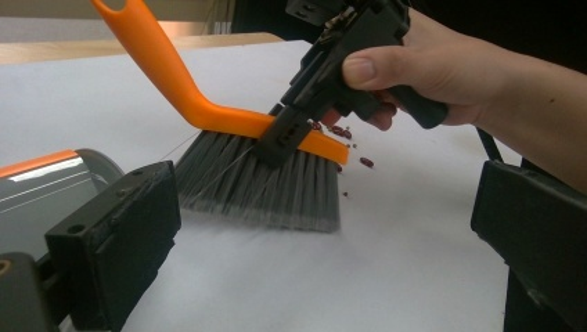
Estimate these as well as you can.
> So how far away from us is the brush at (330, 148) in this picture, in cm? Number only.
21.9
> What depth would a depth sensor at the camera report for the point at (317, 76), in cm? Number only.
18.8
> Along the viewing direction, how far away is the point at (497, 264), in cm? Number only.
27.1
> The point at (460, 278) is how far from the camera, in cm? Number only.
24.6
